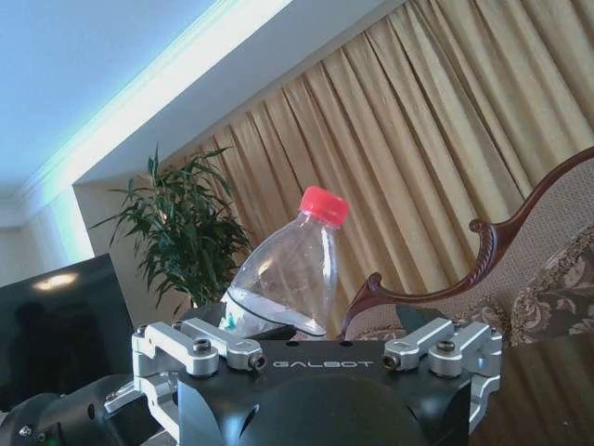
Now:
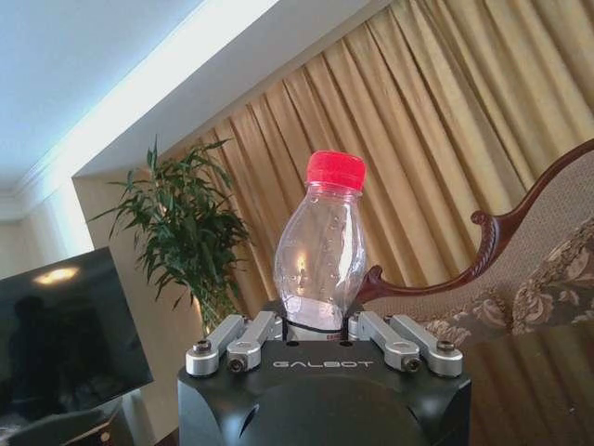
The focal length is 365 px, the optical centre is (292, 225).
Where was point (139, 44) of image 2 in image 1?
[141, 53]
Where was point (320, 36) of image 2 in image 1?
[320, 46]
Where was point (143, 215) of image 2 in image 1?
[143, 222]
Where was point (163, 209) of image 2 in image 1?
[164, 216]
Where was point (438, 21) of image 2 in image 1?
[436, 32]
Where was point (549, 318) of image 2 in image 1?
[547, 326]
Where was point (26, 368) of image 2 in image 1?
[25, 375]
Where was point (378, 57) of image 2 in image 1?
[377, 66]
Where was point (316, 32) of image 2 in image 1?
[315, 42]
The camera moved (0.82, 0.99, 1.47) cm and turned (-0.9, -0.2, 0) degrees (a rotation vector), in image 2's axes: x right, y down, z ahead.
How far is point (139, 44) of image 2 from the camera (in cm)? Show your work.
In image 1: (141, 53)
Lens distortion: small
Without the rotation = (141, 53) rotated by (0.9, 0.2, 0) degrees = (141, 46)
Disparity in x = 141 - 139 = 2 px, too small to triangulate
Depth: about 201.2 cm
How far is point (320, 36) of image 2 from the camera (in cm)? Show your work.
In image 1: (320, 46)
Lens distortion: small
Without the rotation = (320, 46) rotated by (0.9, 0.2, 0) degrees = (322, 39)
Disparity in y = 39 - 36 = 3 px, too small to triangulate
Depth: about 221.3 cm
